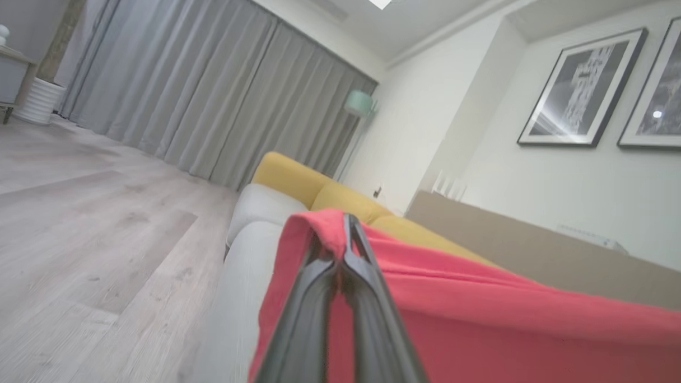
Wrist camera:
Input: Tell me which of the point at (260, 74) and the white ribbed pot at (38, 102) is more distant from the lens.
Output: point at (260, 74)
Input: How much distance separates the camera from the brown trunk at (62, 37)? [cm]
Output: 208.7
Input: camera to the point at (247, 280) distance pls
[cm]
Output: 76.1
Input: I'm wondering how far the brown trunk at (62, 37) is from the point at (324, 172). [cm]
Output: 273.9
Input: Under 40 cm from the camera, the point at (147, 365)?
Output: no
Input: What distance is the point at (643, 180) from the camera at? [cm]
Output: 101.1
